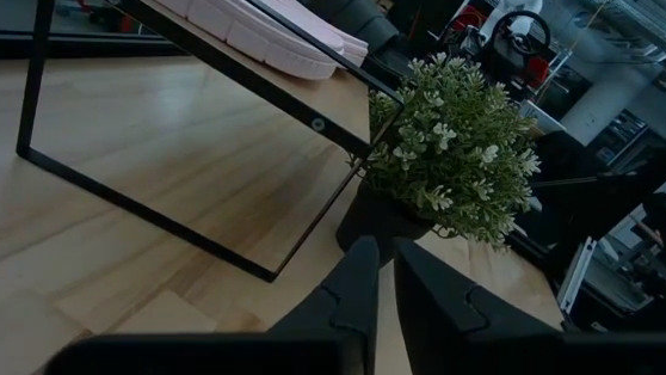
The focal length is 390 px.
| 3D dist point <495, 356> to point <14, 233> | 28.4 centimetres |
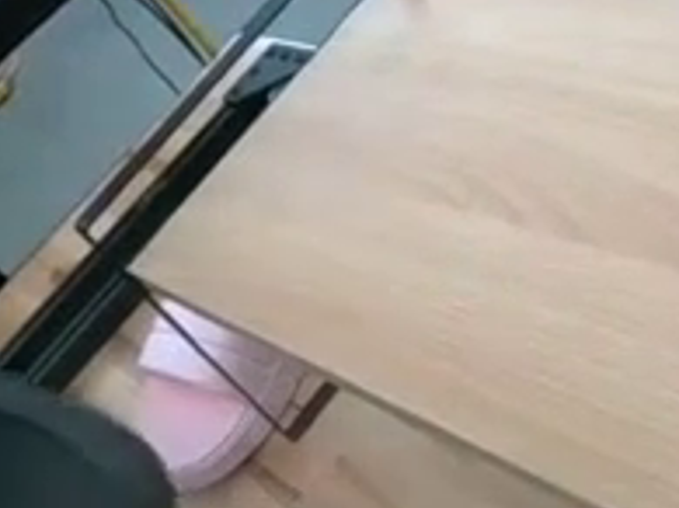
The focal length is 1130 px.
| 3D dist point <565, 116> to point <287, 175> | 13.7 centimetres |
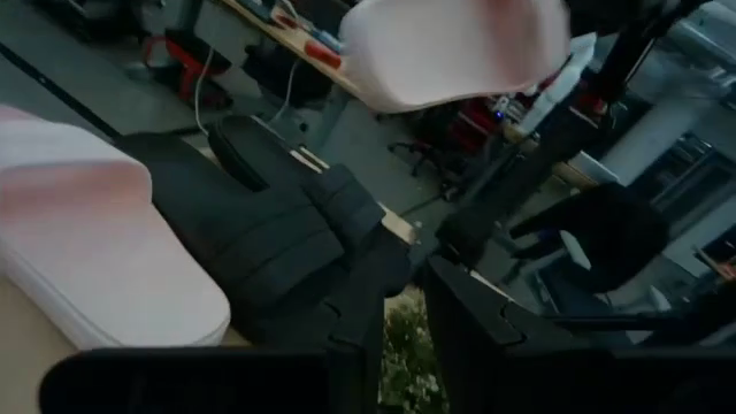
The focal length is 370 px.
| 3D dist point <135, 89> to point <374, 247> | 242.6 centimetres |
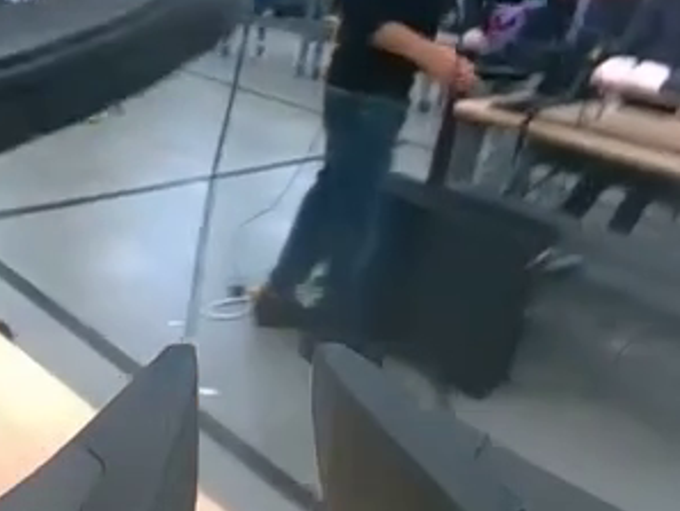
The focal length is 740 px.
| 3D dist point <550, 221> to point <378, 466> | 262.6 centimetres |
